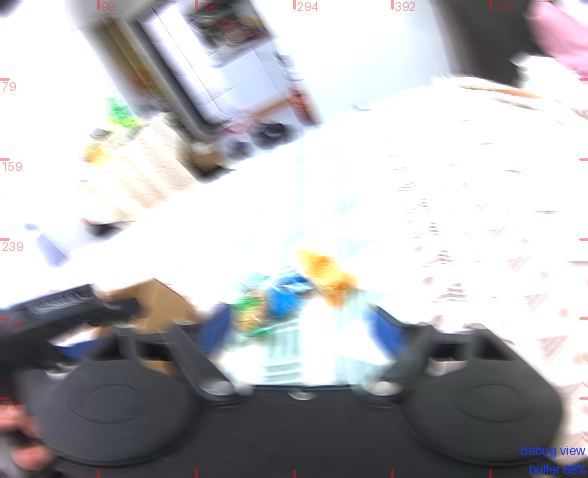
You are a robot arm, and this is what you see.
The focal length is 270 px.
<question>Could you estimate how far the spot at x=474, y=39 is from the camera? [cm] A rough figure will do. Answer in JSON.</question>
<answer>{"result_cm": 39}</answer>
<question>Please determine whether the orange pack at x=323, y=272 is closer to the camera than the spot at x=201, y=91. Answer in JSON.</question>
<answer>{"result": true}</answer>
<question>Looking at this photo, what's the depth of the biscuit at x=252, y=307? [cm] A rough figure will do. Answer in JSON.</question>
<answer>{"result_cm": 30}</answer>
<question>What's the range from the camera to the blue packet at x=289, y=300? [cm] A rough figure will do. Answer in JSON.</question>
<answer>{"result_cm": 30}</answer>
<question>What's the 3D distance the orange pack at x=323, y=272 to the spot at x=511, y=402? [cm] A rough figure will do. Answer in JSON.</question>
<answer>{"result_cm": 25}</answer>
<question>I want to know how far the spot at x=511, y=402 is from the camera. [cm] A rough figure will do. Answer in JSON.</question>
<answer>{"result_cm": 4}</answer>
